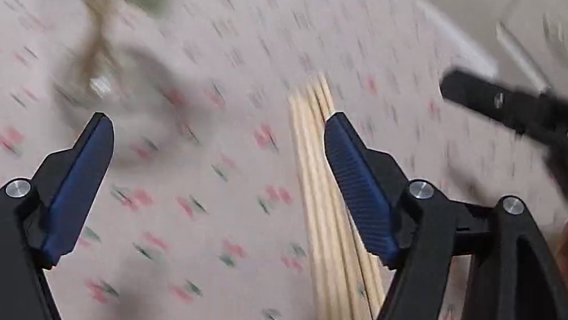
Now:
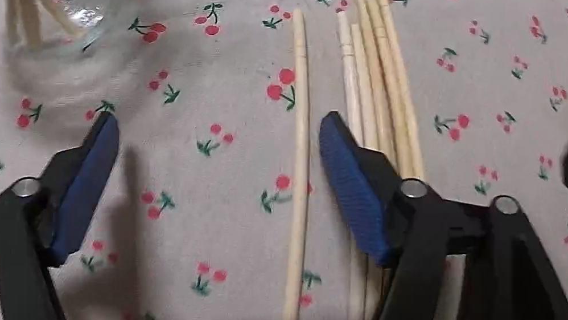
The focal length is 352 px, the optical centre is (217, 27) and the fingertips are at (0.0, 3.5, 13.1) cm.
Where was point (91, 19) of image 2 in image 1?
[113, 87]
